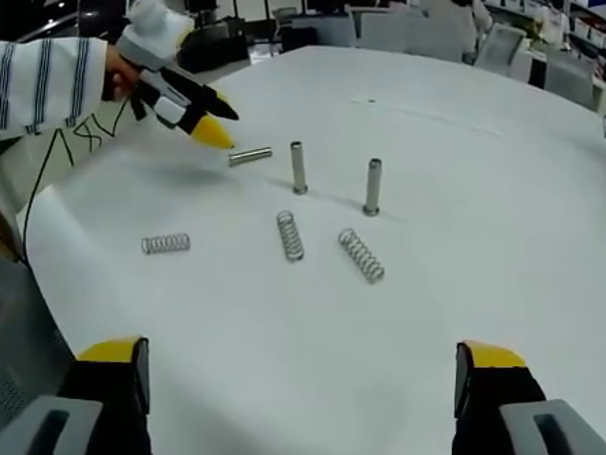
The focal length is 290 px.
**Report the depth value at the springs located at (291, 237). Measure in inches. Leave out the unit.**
10.3

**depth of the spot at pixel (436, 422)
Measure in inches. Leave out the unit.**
5.5

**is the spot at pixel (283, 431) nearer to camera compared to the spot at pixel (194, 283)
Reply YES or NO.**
YES.

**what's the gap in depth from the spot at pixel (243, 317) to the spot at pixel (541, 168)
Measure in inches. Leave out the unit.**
4.5

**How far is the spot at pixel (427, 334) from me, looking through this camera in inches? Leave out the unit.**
7.3

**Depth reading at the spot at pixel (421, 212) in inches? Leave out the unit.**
11.0

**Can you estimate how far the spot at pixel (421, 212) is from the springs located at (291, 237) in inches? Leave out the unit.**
5.3

